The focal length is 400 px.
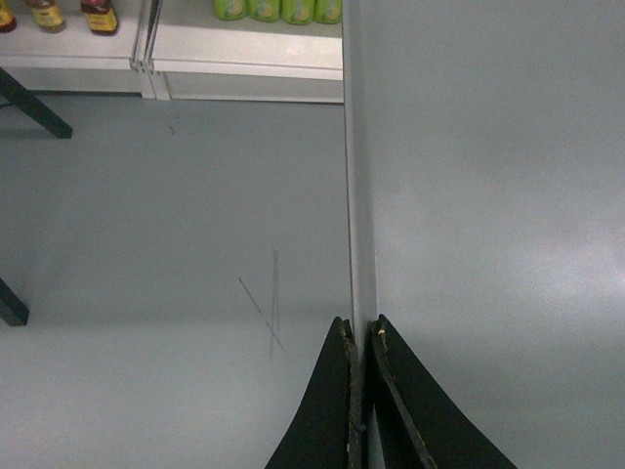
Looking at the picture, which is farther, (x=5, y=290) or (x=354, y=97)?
(x=5, y=290)

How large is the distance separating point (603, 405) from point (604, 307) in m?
0.028

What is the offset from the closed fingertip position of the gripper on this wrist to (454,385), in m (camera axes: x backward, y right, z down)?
(-0.004, 0.027, 0.016)

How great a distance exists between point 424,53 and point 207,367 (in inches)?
34.48

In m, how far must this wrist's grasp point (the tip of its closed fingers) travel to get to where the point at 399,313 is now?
0.016

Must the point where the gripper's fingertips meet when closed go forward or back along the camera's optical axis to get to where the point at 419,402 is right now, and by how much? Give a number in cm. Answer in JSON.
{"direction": "back", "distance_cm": 3.1}

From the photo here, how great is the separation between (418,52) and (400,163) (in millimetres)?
43

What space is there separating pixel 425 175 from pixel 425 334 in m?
0.049

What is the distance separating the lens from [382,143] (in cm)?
12.6

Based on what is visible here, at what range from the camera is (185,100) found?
4.015ft

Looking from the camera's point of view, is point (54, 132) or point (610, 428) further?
point (54, 132)

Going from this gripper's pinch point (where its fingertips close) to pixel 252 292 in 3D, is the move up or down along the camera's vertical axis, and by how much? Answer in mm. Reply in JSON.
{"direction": "down", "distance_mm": 104}

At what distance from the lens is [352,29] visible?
0.130 metres

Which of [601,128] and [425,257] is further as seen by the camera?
[601,128]

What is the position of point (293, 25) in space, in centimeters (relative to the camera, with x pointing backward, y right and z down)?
(-117.5, -8.6, -64.4)

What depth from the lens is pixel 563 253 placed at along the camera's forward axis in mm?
117

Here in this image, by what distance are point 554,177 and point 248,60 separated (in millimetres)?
1119

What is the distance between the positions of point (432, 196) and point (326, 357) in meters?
0.064

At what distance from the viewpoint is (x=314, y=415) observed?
6.7 cm

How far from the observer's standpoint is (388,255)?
114mm

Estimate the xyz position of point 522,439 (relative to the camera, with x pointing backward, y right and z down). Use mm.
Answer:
(-99, 51, 50)

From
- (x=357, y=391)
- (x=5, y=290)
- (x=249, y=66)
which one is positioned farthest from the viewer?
(x=249, y=66)

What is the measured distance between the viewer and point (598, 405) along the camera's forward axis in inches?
4.25

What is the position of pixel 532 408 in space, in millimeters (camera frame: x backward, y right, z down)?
(-102, 55, 44)

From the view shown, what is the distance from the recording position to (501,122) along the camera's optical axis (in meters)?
0.131

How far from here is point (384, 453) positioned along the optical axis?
8.4 cm

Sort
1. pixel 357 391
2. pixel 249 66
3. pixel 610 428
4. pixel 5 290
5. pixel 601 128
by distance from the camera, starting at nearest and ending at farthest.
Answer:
pixel 357 391 → pixel 610 428 → pixel 601 128 → pixel 5 290 → pixel 249 66
